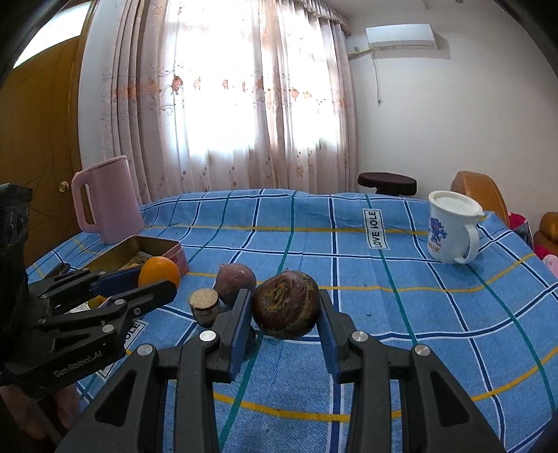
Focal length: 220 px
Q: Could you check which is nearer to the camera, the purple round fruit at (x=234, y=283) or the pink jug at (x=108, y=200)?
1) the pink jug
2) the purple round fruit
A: 2
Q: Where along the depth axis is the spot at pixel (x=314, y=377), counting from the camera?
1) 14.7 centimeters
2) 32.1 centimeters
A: 1
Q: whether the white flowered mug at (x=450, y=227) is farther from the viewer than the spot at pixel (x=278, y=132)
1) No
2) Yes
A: 1
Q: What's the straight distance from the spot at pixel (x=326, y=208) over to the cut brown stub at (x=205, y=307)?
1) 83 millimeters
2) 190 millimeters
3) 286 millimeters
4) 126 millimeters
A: 3
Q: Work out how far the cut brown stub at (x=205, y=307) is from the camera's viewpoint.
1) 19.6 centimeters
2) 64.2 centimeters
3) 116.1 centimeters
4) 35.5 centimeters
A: 1
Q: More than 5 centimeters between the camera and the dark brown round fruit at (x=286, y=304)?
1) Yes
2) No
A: 1
